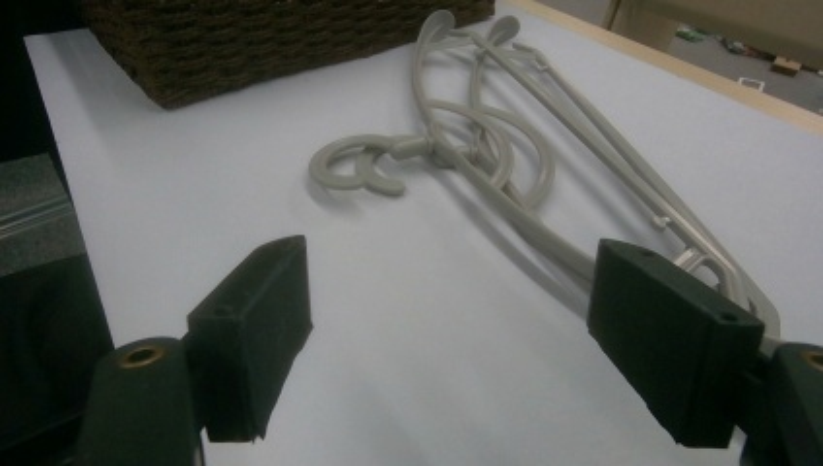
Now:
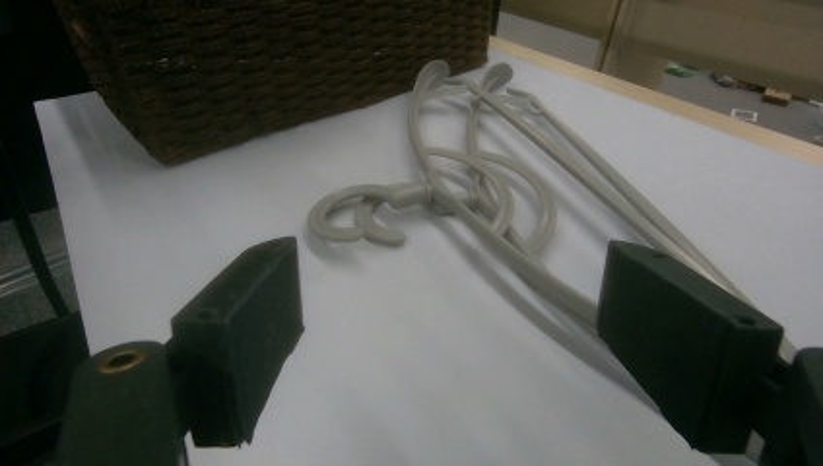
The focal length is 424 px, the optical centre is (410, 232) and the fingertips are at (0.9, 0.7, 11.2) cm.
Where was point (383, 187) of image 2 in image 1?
[385, 138]
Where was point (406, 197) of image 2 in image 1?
[407, 148]
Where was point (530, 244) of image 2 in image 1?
[528, 198]
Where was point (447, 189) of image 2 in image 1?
[448, 142]
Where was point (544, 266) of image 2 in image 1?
[540, 220]
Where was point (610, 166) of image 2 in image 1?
[611, 125]
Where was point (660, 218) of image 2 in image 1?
[658, 179]
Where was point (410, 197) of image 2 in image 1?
[411, 148]
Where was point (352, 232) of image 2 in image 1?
[352, 180]
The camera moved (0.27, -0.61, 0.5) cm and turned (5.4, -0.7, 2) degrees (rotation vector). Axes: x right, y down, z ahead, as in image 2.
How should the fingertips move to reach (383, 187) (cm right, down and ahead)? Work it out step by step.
Match in image 1: (385, 138)
Lens distortion: small
Corrected for the turn = (385, 138) rotated by (-5.4, 0.7, -2) degrees = (388, 180)
Shift in y = 180 − 187 = -7 px, too small to triangulate
Depth ≈ 30.1 cm
Right of the camera = (x − centre x) × depth / focal length = (383 − 410) × 30.1 / 424 = -1.9 cm
Down from the camera = (y − centre y) × depth / focal length = (187 − 232) × 30.1 / 424 = -3.2 cm
Offset = (right, down, depth) − fingertips = (-1.9, -3.2, 30.1) − (0.9, 0.7, 11.2) = (-2.8, -3.9, 18.9) cm
Is that point where the fingertips would close? no
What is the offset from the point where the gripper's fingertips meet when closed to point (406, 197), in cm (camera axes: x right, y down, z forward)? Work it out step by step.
Match in image 1: (407, 148)
Lens distortion: small
Corrected for the turn = (407, 148) rotated by (-5.4, 0.7, -2) degrees = (410, 189)
Shift in y = 189 − 197 = -8 px, too small to triangulate
Depth ≈ 29.5 cm
Right of the camera = (x − centre x) × depth / focal length = (406 − 410) × 29.5 / 424 = -0.3 cm
Down from the camera = (y − centre y) × depth / focal length = (197 − 232) × 29.5 / 424 = -2.4 cm
Offset = (right, down, depth) − fingertips = (-0.3, -2.4, 29.5) − (0.9, 0.7, 11.2) = (-1.2, -3.1, 18.3) cm
Is that point where the fingertips would close? no
